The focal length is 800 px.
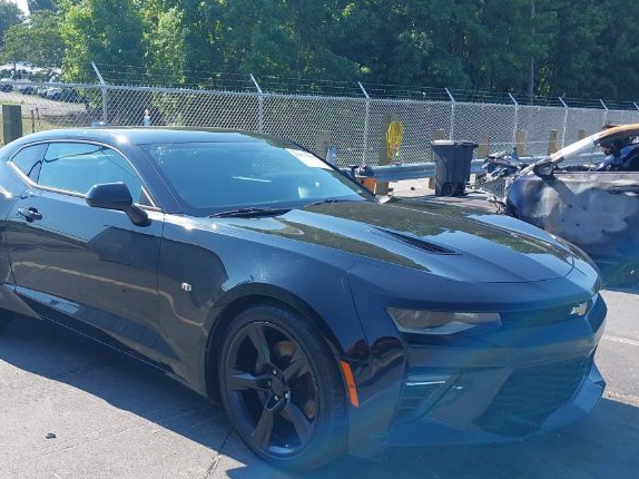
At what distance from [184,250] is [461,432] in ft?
5.18

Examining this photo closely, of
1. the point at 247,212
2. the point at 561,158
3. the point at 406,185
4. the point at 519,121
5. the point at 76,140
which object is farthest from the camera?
the point at 519,121

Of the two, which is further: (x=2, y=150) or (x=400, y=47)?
(x=400, y=47)

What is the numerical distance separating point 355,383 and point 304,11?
25704mm

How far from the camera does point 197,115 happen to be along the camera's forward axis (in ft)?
47.6

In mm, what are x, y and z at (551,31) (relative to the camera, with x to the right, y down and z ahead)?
(10351, -9252, 36724)

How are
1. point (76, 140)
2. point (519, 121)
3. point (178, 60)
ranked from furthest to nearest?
point (178, 60)
point (519, 121)
point (76, 140)

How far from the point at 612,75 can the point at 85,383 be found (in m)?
40.1

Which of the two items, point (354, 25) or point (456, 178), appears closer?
point (456, 178)

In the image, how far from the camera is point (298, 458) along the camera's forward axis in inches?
135

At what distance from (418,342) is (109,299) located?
1881mm

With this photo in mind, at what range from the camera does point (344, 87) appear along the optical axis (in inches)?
1099

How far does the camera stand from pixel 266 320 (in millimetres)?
3484

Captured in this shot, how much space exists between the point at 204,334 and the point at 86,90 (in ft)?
36.7

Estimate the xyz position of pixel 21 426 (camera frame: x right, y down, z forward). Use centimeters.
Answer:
(-151, 95, 398)

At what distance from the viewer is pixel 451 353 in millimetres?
3184

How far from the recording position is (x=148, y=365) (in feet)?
13.6

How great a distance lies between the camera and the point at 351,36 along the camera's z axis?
28992mm

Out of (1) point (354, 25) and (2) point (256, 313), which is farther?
(1) point (354, 25)

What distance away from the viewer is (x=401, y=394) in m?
3.16

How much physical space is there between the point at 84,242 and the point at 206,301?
107cm

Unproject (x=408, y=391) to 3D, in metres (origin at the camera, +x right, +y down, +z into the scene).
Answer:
(0.35, 0.60, 3.17)

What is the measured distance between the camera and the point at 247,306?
3.62 metres
